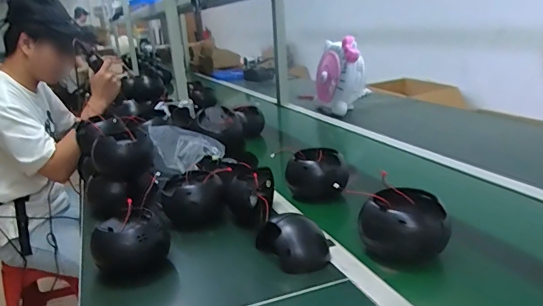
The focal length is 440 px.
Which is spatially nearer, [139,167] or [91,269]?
[91,269]

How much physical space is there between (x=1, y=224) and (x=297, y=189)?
3.109 ft

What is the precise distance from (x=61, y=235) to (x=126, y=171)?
551 millimetres

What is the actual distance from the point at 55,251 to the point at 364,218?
3.271 feet

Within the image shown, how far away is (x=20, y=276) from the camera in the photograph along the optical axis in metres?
1.290

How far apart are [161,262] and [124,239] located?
7.7 centimetres

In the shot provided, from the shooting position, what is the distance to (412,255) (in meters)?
0.703

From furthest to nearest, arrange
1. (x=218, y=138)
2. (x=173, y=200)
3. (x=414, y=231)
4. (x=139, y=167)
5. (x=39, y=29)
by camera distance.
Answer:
(x=39, y=29)
(x=218, y=138)
(x=139, y=167)
(x=173, y=200)
(x=414, y=231)

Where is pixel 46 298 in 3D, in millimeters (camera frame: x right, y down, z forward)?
(-905, 585, 1613)

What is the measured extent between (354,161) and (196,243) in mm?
943

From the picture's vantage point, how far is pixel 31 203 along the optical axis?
1.302 metres

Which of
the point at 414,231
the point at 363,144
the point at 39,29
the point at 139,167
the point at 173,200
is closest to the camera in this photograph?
the point at 414,231

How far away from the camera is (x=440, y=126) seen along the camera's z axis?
1657 mm

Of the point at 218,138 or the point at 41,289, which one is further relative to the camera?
the point at 41,289

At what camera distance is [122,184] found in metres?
0.897

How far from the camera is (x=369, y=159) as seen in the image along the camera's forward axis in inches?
62.13

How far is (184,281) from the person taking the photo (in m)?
0.704

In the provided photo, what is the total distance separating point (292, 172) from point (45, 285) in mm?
1240

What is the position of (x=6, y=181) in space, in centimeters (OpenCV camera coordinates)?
(-81.7, 8.5, 124.3)

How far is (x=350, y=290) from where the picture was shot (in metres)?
0.636

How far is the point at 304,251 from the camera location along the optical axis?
2.302 ft

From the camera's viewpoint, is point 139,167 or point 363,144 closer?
point 139,167

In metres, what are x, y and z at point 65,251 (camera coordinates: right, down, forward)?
(-0.646, 0.306, 1.275)
